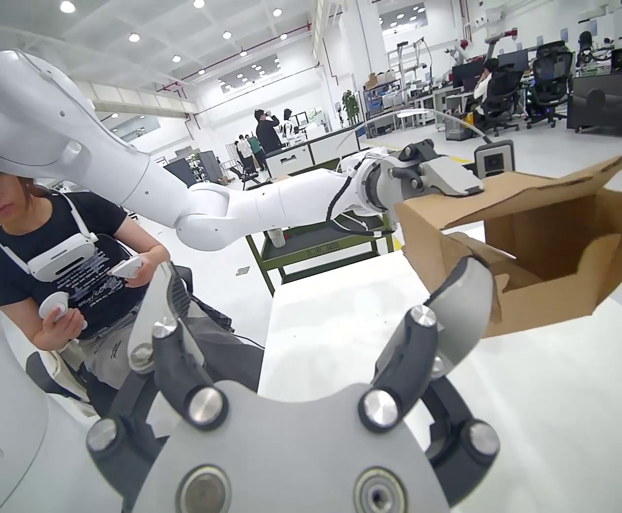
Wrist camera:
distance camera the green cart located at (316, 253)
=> roughly 108.7 cm
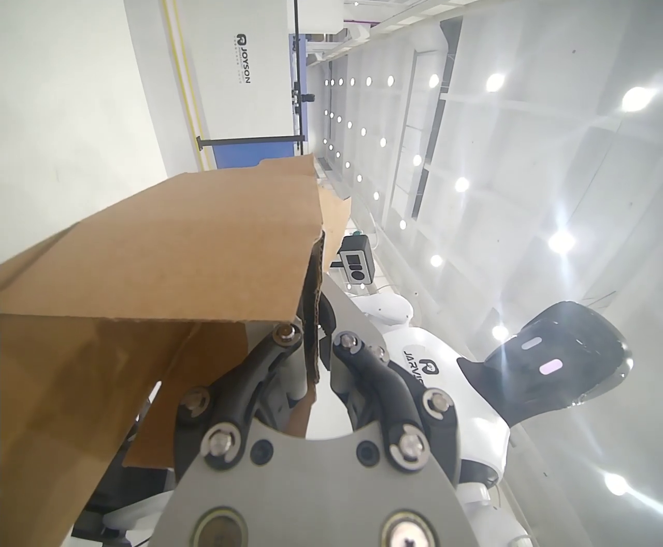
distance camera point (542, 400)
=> roughly 41.8 cm
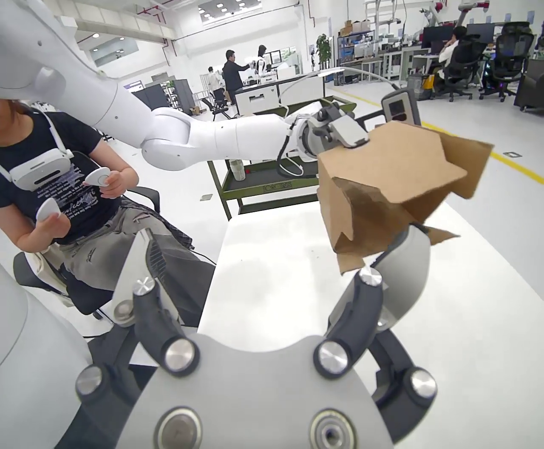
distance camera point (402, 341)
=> roughly 29.4 cm
